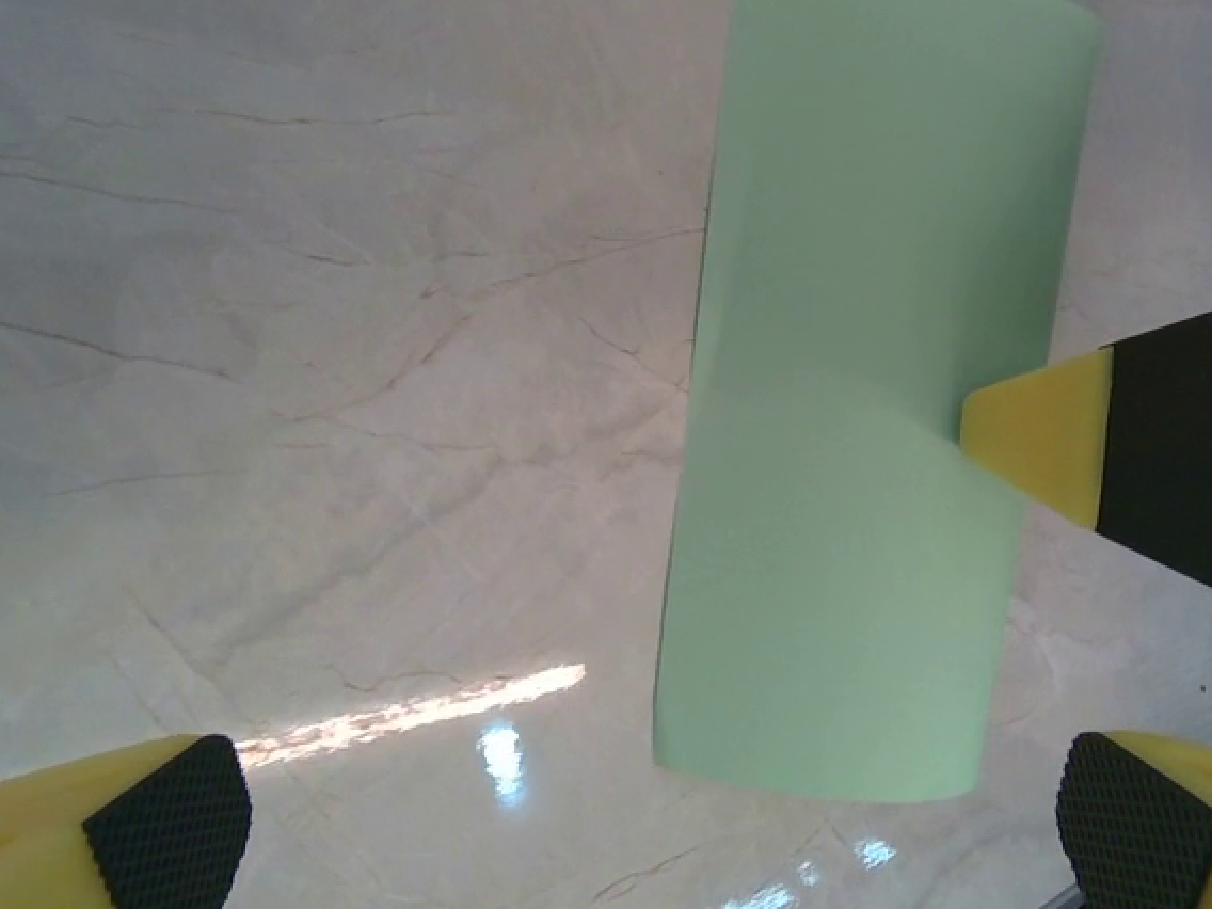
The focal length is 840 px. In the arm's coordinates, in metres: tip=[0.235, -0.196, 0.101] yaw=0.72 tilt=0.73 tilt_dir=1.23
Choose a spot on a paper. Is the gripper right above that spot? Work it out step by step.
Paper: at (899, 135)
Going straight down, the gripper lands at: (370, 603)
Error right in the image: about 0.125 m
Error up in the image: about 0.100 m
Image right, in the arm's axes = (cos(yaw), sin(yaw)) = (cos(0.72), sin(0.72)) = (0.752, 0.659)
Image up, in the arm's axes = (-sin(yaw), cos(yaw)) = (-0.659, 0.752)
Move = error right * image right + error up * image up = 0.125 * (0.752, 0.659) + 0.100 * (-0.659, 0.752) = (0.028, 0.158) m
Target = tip + move = (0.235, -0.196) + (0.028, 0.158) = (0.263, -0.038) m
Distance to move = sqrt(0.028^2 + 0.158^2) = 0.160 m
Lined up (within 0.02 m)? 0.160 >= 0.02, so no
